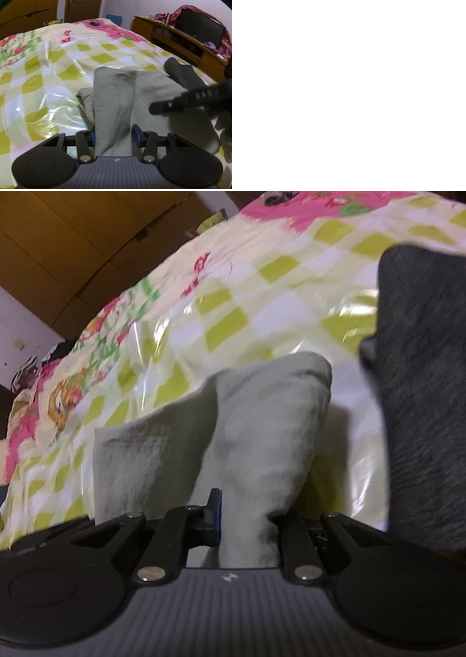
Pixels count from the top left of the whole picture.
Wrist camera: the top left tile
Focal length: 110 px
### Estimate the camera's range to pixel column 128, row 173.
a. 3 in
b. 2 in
b.

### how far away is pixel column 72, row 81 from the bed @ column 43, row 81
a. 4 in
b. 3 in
b.

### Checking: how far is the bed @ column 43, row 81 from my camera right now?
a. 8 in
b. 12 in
a.

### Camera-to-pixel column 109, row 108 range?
5 in

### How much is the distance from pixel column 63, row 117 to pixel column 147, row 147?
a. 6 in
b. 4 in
a.

